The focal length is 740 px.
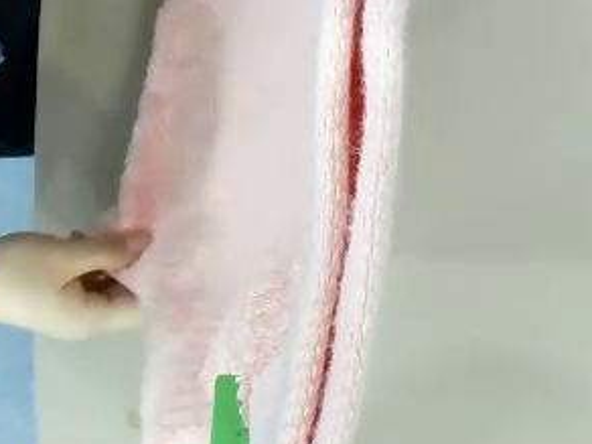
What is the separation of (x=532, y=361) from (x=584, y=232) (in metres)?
0.105

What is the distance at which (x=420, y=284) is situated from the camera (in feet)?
1.777

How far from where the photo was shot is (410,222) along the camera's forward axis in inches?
21.06

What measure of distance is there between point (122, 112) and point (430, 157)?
0.792ft

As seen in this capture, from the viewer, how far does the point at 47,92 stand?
0.579 metres

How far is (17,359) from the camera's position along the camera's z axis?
65.66 inches

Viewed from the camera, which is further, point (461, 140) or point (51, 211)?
point (51, 211)

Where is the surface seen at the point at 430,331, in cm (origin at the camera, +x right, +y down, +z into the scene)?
(10.2, 8.2, 54.5)

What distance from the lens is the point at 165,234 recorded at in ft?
1.729

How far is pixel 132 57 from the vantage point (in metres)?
0.560

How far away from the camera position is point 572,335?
52.3cm

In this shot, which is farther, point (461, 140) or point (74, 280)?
point (461, 140)

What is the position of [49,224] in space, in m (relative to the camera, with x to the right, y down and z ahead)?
(-0.208, 0.002, 0.599)

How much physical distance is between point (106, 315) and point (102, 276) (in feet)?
0.090

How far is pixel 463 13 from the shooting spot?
19.79 inches

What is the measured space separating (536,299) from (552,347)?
41 millimetres
